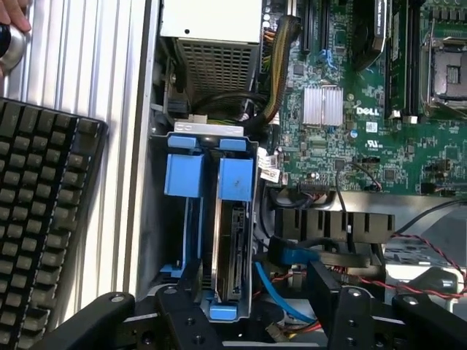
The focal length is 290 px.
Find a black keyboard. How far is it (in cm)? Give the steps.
Position in the image: (51, 149)
Endpoints: (53, 111), (53, 323)
Span in the image = 323 - 111 = 212 px
True span ~ 23.3 cm
Distance from the camera = focal length * true span / span in the image = 290 * 23.3 / 212 = 31.9 cm
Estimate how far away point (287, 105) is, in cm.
32.8
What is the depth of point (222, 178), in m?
0.18
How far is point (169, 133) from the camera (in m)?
0.18
